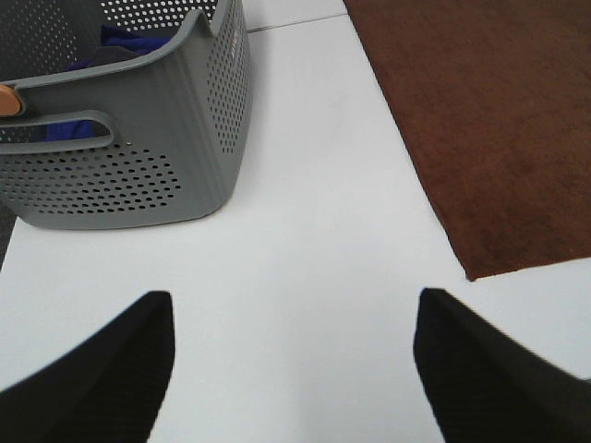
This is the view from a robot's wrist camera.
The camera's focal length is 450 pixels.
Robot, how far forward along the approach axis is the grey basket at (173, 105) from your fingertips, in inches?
10.3 inches
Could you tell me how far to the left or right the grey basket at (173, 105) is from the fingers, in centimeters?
Left by 9.1 centimeters
